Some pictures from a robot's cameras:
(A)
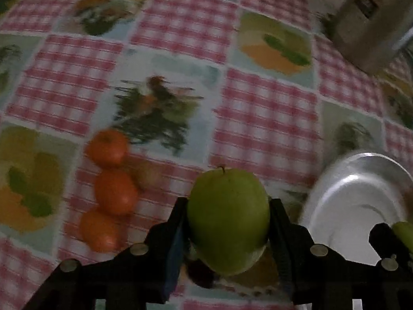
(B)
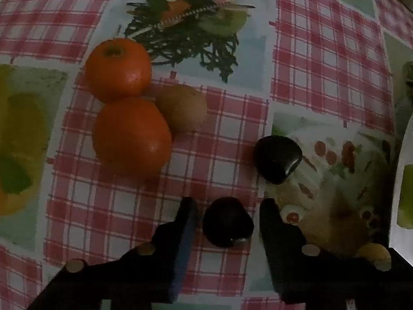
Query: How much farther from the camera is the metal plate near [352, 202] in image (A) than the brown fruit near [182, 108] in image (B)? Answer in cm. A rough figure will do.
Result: 13 cm
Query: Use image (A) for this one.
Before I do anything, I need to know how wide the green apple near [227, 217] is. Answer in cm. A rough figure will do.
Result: about 3 cm
